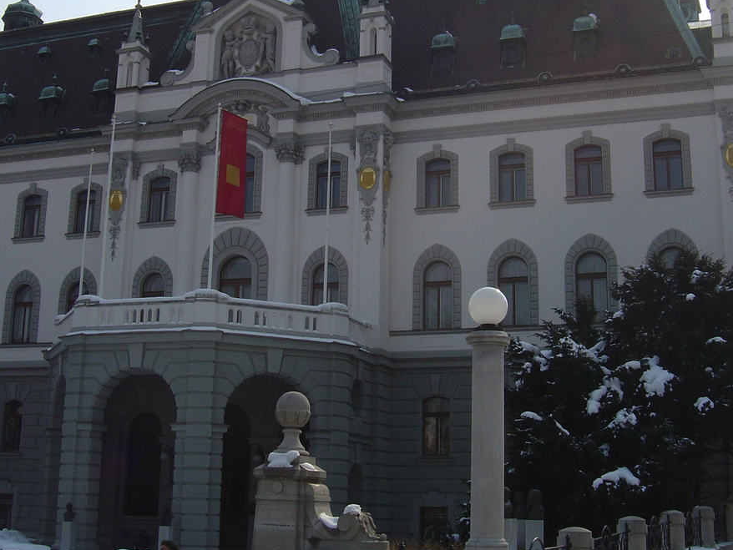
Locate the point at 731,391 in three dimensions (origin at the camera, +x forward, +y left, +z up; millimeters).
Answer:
(26280, -9124, -2895)

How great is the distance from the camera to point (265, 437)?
3325cm

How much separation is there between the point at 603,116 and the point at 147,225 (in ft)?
54.4

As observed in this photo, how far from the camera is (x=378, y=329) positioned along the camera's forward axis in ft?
113

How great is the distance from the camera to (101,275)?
3594 cm

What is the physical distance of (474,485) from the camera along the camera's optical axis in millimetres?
14313

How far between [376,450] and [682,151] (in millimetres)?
13652

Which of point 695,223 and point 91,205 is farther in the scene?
point 91,205

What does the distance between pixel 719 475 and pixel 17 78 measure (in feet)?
108

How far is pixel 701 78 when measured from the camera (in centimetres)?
3313

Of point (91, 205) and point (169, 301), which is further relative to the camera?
point (91, 205)

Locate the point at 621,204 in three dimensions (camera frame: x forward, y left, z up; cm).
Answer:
(3355, -819, 226)

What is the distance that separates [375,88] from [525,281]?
8338 mm

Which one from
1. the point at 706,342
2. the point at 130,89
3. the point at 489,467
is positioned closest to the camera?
the point at 489,467

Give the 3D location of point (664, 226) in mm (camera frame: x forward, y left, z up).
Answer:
(32903, -9393, 1527)

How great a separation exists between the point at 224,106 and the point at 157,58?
7293 millimetres

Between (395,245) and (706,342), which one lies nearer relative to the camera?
(706,342)

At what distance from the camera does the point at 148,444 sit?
113 feet

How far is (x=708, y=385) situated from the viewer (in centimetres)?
2682

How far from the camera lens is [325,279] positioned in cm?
3307

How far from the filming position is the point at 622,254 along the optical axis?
109 feet

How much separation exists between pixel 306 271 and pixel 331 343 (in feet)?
17.9

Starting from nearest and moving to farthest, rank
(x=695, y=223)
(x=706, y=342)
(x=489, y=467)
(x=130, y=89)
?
1. (x=489, y=467)
2. (x=706, y=342)
3. (x=695, y=223)
4. (x=130, y=89)
